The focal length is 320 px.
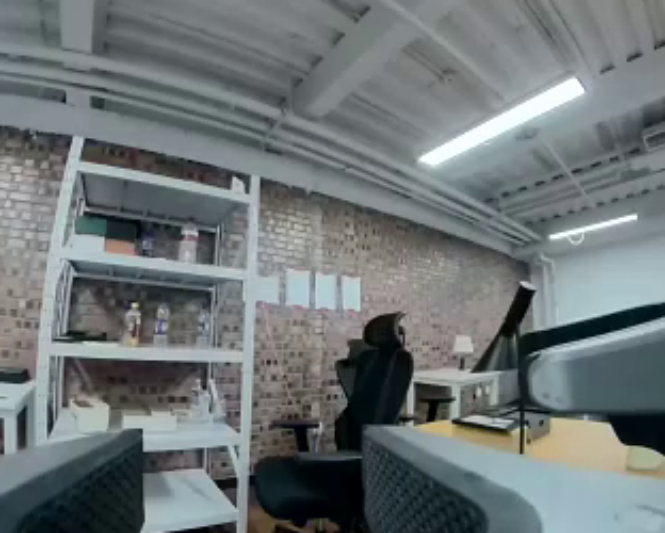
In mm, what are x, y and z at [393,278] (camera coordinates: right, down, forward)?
(602, 113, 3227)

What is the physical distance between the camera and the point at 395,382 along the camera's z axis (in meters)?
1.220

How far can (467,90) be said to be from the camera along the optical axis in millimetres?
2416

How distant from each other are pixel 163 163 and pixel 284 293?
130.0 cm

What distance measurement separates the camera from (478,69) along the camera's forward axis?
1678mm

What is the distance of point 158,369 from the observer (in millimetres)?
1702

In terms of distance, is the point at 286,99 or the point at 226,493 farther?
the point at 286,99

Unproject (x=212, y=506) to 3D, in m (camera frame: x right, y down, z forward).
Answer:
(-0.555, 1.224, 1.309)

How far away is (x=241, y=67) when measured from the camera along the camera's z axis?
1.993m

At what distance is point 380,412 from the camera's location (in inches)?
46.63

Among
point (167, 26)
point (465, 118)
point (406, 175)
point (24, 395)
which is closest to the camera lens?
point (24, 395)

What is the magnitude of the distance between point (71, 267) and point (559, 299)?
6802 mm

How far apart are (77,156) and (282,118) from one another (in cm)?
131.9

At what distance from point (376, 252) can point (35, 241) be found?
2.755m

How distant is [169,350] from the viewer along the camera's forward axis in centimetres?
124.4

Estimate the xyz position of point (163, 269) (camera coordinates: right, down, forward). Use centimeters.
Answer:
(-74.5, 1.1, 129.1)

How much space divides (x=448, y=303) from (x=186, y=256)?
10.271 ft

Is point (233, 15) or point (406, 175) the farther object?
point (406, 175)

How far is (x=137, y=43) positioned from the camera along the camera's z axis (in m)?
1.633

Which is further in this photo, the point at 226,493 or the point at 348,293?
the point at 348,293

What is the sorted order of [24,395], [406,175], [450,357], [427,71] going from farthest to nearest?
[450,357]
[406,175]
[427,71]
[24,395]

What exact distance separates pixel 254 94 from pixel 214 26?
69.5 centimetres

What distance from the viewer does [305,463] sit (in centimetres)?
94.0
